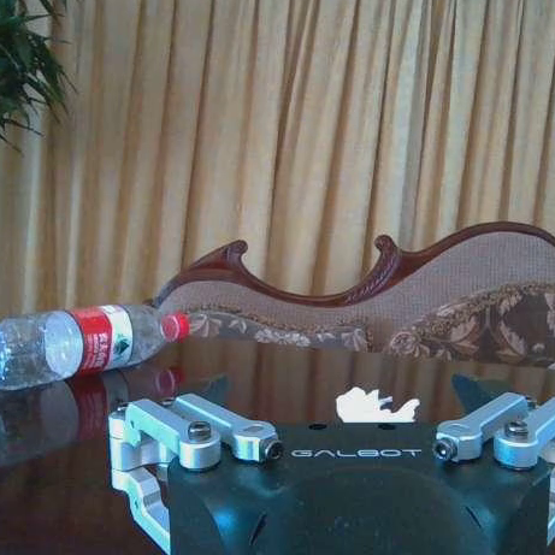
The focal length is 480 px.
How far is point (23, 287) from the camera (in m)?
2.24
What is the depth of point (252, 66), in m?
2.27
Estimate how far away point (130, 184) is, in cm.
225.7
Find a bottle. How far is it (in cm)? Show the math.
Position in the image: (46, 347)
Edges: (77, 309), (89, 372)
Size in pixels = √((89 - 77)² + (372 - 309)²) = 64 px
True size ≈ 5.9 cm
Depth = focal length · true size / size in pixels = 480 · 5.9 / 64 = 44.2 cm
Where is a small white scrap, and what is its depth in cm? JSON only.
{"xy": [359, 405], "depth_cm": 38.8}
